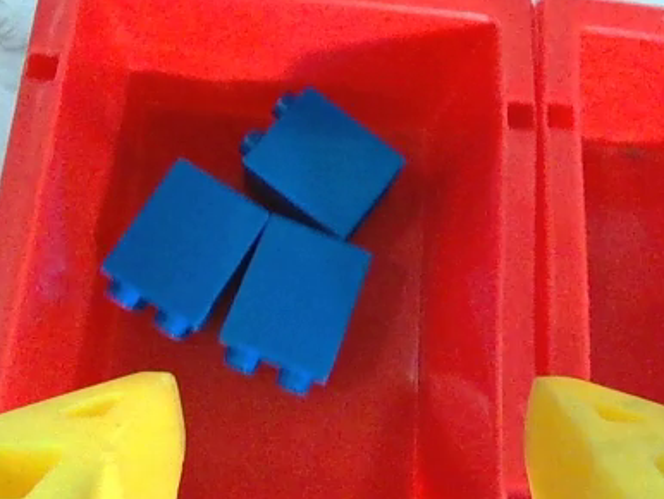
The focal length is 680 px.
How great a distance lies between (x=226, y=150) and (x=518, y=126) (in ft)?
0.347

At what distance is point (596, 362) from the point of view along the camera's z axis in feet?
0.743

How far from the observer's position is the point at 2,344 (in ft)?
0.458

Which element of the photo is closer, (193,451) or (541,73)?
(541,73)

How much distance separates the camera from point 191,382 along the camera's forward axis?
0.215 m

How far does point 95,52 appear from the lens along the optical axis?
0.553ft

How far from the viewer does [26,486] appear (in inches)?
2.97

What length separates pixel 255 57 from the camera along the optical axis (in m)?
0.189

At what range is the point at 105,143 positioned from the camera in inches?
7.33

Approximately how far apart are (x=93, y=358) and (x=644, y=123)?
7.41 inches

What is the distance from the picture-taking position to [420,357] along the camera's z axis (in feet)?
0.726

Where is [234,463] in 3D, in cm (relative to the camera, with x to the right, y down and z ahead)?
(-3.0, 6.5, 21.2)

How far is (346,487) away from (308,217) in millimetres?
85

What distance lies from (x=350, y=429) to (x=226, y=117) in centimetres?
11.0

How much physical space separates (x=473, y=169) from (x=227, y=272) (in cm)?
7.3

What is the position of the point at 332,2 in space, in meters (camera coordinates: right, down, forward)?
(0.000, -0.061, 0.163)

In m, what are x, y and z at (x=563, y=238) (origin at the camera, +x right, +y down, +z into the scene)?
(0.053, -0.003, 0.153)

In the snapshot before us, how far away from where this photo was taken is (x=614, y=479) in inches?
2.65

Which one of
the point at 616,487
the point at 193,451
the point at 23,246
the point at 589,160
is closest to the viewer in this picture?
the point at 616,487

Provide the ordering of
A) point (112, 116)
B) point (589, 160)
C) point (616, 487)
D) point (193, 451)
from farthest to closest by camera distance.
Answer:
point (589, 160)
point (193, 451)
point (112, 116)
point (616, 487)

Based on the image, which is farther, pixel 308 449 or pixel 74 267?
pixel 308 449

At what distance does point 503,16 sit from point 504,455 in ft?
0.341
